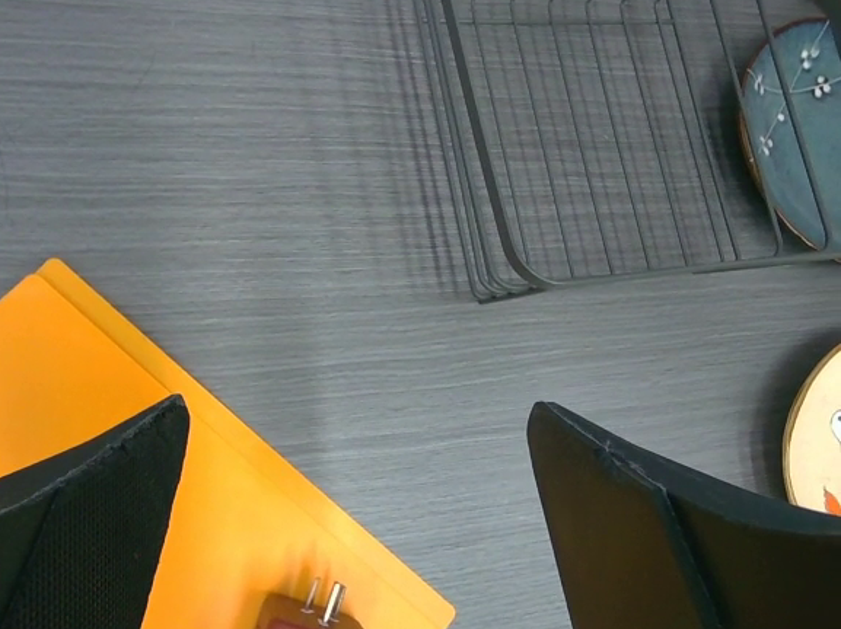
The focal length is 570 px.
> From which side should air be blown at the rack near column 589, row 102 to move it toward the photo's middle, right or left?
Right
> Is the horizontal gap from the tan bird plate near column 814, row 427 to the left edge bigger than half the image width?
Yes
